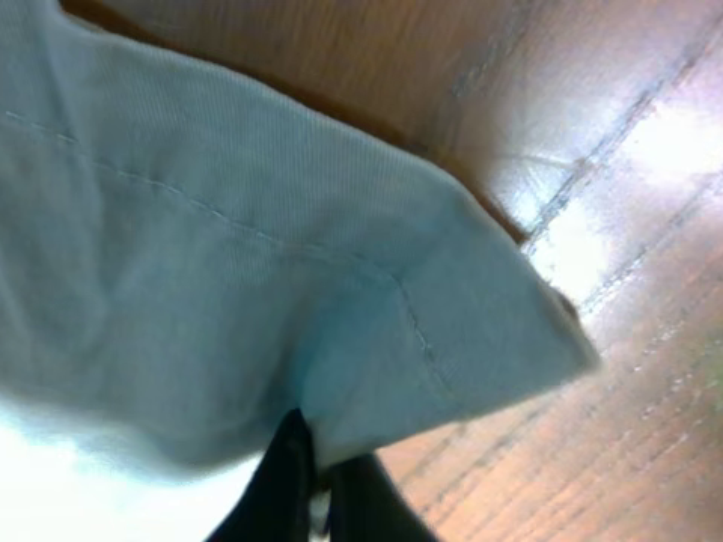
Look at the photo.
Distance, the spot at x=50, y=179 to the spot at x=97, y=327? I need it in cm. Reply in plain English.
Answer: Estimated: 2.6 cm.
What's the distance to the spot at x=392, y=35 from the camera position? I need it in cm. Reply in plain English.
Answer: About 5.8 cm.
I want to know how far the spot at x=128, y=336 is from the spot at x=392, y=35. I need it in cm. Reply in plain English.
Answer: approx 6.2 cm
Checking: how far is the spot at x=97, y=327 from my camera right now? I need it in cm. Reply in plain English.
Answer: Depth: 7.9 cm.
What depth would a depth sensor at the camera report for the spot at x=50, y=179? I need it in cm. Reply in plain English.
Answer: Close to 6.6 cm.
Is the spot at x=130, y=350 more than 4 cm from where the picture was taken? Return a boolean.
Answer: true
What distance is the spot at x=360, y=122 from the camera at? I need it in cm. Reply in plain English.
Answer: 6.4 cm, roughly.
